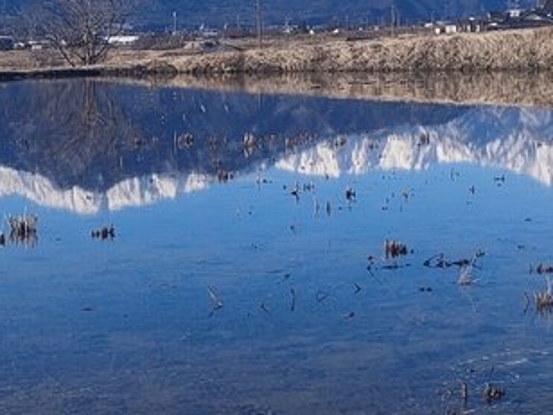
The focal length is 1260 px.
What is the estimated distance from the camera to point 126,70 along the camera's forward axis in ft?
244

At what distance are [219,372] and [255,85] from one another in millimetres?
50633

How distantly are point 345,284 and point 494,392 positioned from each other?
4.57 m

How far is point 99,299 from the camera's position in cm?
1402

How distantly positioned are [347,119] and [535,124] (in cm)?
656

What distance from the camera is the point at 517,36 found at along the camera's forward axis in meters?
73.4

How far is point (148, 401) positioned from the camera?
33.7 ft

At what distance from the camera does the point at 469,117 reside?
38.4m

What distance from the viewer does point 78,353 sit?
465 inches

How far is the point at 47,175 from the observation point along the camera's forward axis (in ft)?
85.5

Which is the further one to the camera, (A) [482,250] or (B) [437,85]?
(B) [437,85]

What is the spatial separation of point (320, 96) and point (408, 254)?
34.7 meters

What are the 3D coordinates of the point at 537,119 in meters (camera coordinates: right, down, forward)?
(7.62, -2.57, 36.73)

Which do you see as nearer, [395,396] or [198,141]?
[395,396]

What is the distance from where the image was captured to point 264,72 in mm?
72685

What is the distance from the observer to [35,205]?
21.8 m

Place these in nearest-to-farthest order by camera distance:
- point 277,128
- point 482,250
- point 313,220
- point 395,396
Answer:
point 395,396, point 482,250, point 313,220, point 277,128

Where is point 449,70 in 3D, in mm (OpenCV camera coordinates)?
(9773, -7702, 70969)

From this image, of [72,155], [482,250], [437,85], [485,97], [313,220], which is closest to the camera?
[482,250]

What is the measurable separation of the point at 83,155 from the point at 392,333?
18.3 metres

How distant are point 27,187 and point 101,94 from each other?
30698 mm

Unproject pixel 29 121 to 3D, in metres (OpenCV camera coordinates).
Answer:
(-7.85, -2.74, 40.09)
